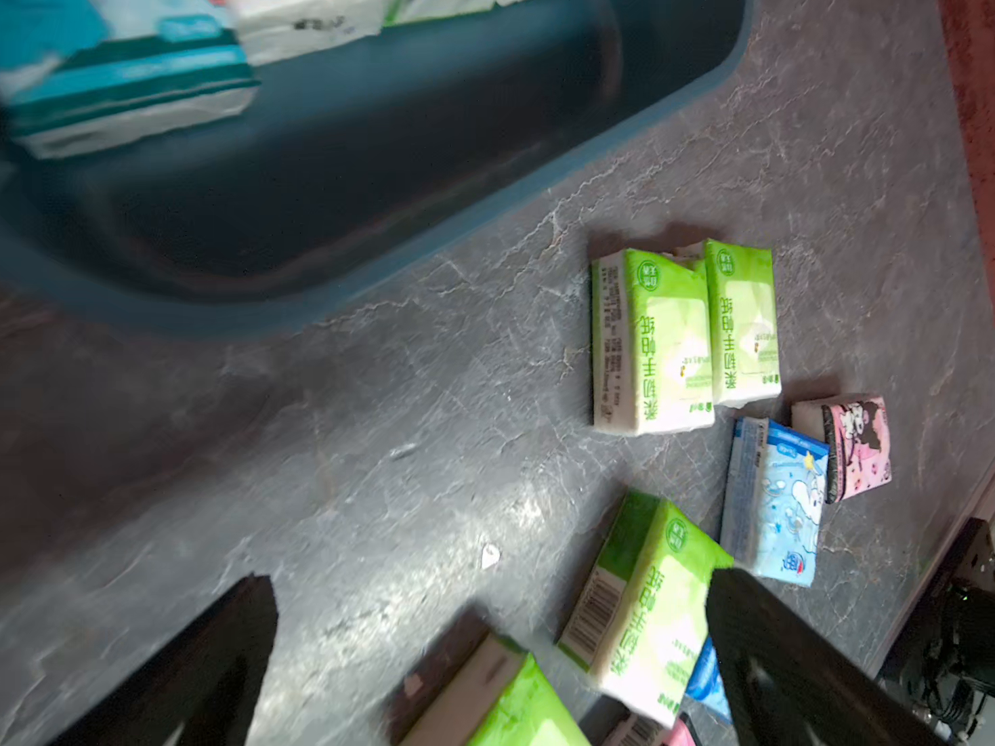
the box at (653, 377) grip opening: 0.053 m.
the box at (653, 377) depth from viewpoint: 0.188 m.
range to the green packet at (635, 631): 0.179 m.
